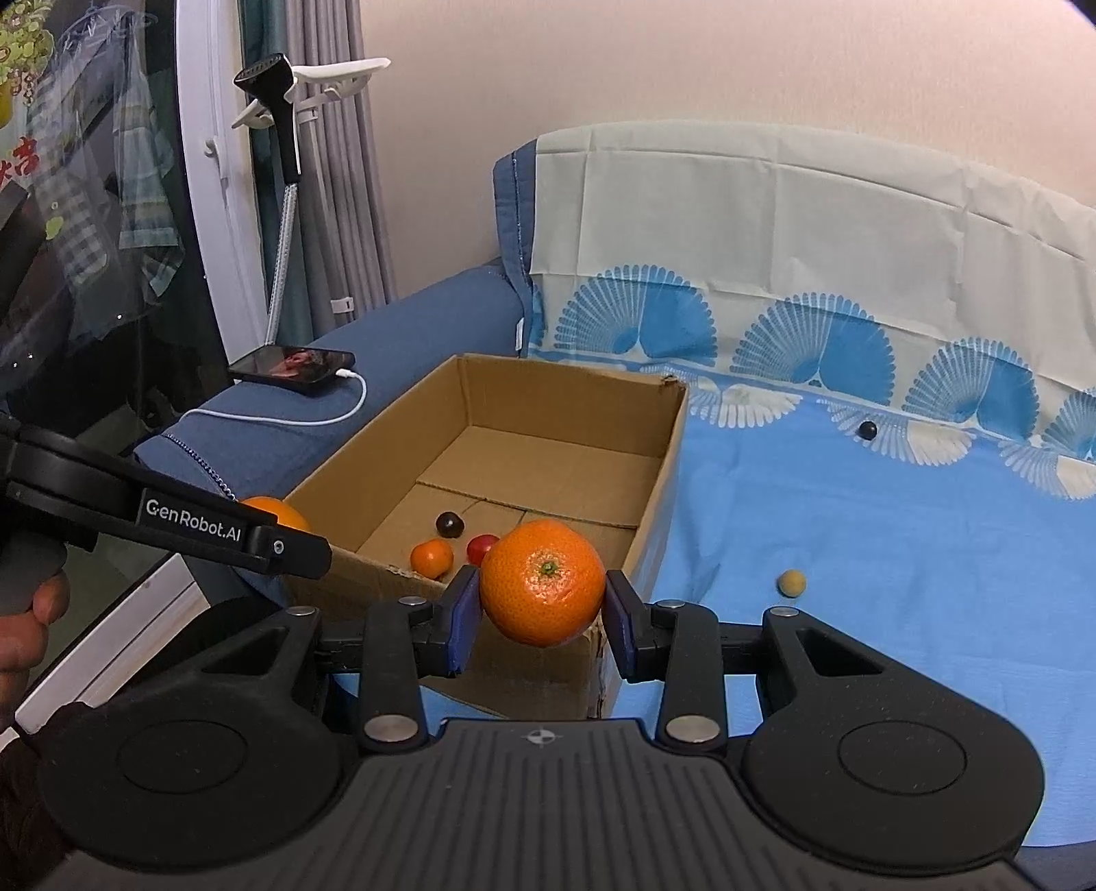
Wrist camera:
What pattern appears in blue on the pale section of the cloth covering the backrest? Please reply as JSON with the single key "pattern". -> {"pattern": "fan-shaped motifs"}
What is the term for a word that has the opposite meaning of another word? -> Such a word is called an antonym.
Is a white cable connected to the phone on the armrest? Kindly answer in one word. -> Yes
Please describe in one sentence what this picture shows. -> A black gripper holds an orange citrus fruit in front of an open cardboard box on a sofa draped with a blue and white cloth, with several small round items nearby.
Looking at the latter mandarin seen at (x=543, y=583), how wide is it in millimeters? -> 34 mm
